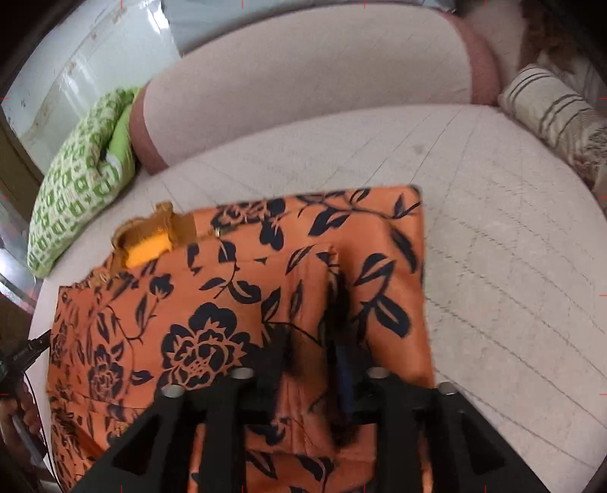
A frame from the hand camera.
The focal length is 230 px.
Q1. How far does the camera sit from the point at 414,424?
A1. 5.1 centimetres

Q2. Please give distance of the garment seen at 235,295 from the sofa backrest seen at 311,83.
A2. 34.6 centimetres

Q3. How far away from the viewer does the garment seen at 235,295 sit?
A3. 13.8 centimetres

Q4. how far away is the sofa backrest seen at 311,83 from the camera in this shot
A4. 29.2 centimetres

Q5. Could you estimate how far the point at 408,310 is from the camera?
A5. 10.4 centimetres

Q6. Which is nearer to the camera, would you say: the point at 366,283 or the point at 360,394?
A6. the point at 360,394

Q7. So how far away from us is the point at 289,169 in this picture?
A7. 23.8 centimetres

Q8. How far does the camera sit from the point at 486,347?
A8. 10.0 centimetres

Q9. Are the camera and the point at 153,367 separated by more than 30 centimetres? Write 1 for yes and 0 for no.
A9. 0

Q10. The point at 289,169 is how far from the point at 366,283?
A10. 16.8 centimetres

